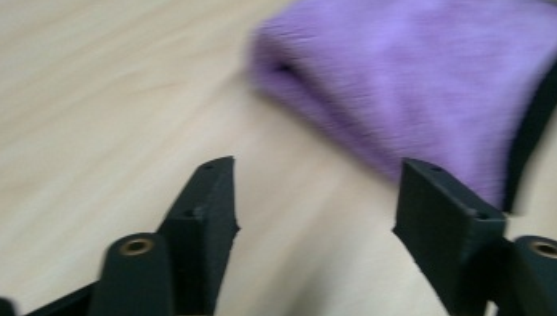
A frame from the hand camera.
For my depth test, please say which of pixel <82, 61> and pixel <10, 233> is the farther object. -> Pixel <82, 61>
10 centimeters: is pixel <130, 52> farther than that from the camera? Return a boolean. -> True
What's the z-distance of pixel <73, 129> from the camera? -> Around 16.5 centimeters
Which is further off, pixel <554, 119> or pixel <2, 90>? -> Pixel <554, 119>
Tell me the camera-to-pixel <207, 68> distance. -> Around 19.4 centimeters
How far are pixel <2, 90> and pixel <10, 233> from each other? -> Around 7.7 centimeters
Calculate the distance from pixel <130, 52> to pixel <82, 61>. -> Around 2.5 centimeters
